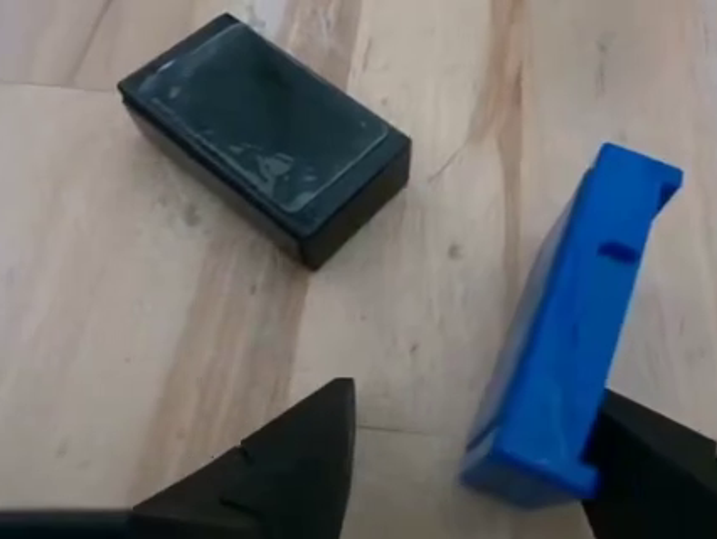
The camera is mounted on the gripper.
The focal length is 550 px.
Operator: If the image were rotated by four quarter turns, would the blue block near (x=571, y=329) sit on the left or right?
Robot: Right
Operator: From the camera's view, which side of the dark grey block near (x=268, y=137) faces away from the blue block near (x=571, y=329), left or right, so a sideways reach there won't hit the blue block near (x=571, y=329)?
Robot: Left
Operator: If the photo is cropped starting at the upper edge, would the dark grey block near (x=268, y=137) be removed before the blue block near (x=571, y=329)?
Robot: Yes
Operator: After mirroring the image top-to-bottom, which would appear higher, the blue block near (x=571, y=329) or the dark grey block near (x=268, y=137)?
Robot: The blue block
